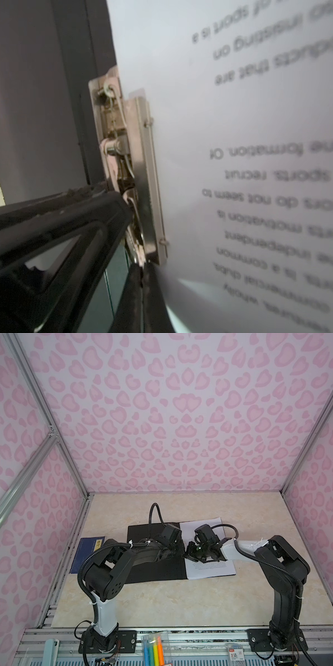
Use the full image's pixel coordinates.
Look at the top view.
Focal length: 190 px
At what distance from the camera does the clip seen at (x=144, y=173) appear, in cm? 8 centimetres
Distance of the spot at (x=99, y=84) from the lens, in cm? 8 centimetres
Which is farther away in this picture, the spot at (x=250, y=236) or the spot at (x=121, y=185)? the spot at (x=121, y=185)
